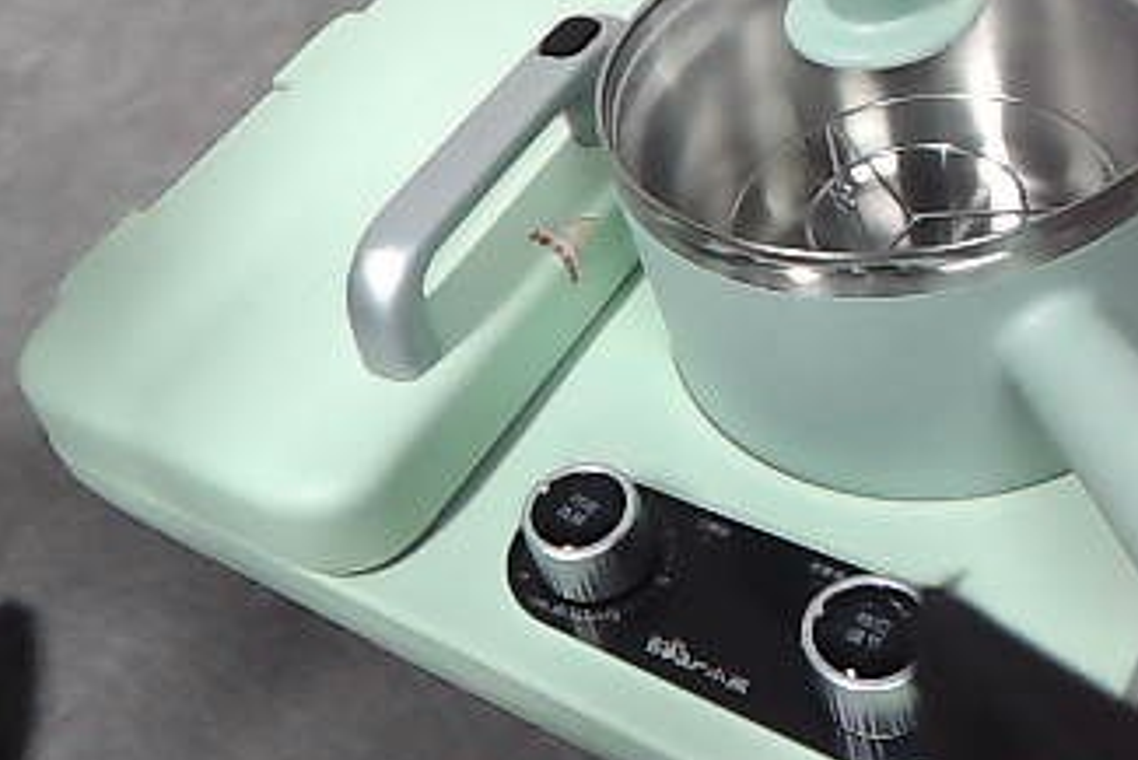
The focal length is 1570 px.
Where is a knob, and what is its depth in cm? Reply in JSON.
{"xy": [586, 537], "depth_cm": 41.5}
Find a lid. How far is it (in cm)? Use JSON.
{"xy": [905, 89], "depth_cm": 40.6}
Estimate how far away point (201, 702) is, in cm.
50.6
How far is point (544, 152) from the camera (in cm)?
48.2
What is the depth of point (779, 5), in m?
0.43
